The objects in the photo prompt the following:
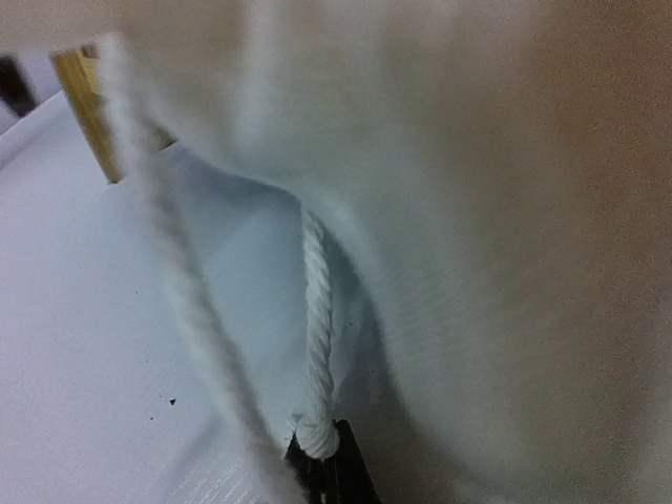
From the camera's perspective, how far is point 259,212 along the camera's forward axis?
0.522ft

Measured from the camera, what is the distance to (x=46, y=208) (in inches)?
7.42

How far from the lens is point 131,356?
119mm

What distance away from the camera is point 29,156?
24.8 centimetres

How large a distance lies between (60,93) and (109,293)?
1.334 ft

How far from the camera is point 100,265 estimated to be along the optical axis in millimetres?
150

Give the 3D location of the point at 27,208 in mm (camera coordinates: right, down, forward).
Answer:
(-214, -31, 194)

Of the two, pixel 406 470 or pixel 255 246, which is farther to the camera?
pixel 255 246

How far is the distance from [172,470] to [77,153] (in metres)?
0.25

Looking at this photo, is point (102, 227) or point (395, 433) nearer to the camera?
point (395, 433)

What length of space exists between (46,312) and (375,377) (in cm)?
15.3

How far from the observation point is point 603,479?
0.07 m

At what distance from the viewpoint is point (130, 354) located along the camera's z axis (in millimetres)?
120

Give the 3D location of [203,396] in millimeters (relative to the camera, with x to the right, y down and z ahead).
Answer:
(-41, 47, 108)

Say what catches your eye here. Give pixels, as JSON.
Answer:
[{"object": "white cord", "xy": [316, 316]}]

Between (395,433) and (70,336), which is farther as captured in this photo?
(70,336)

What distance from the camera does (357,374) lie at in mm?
103

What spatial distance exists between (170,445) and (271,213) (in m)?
0.10
